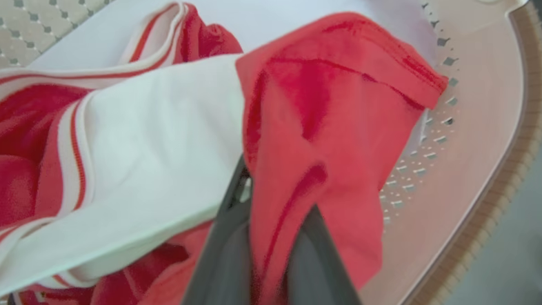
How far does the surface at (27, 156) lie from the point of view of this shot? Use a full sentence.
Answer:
The range from the camera to the surface at (27, 156) is 16.0 cm.
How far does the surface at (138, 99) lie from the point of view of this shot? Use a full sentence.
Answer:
The range from the camera to the surface at (138, 99) is 14.8 cm.
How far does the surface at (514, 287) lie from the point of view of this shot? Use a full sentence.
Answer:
The range from the camera to the surface at (514, 287) is 35.9 cm.
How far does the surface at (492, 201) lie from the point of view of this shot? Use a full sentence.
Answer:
The range from the camera to the surface at (492, 201) is 15.6 cm.
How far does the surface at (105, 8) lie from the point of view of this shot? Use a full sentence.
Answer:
The range from the camera to the surface at (105, 8) is 20.5 cm.
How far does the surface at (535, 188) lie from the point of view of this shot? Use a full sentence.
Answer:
The range from the camera to the surface at (535, 188) is 37.0 cm.
